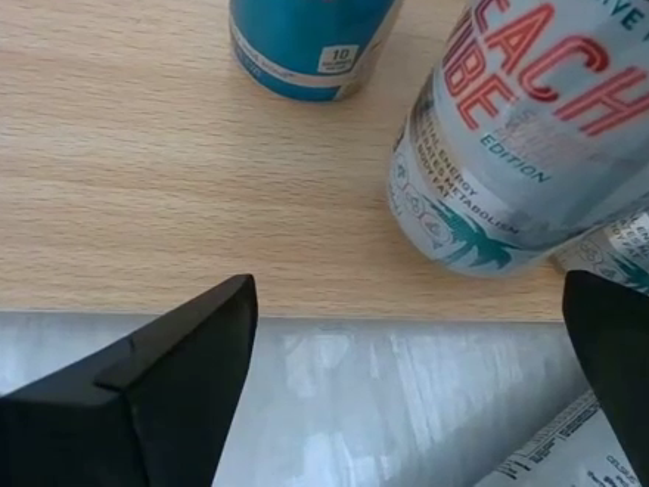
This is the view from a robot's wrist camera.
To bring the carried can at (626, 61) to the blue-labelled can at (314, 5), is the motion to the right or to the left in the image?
Left.
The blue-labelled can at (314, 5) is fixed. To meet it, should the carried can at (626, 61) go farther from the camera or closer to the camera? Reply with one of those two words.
Farther.
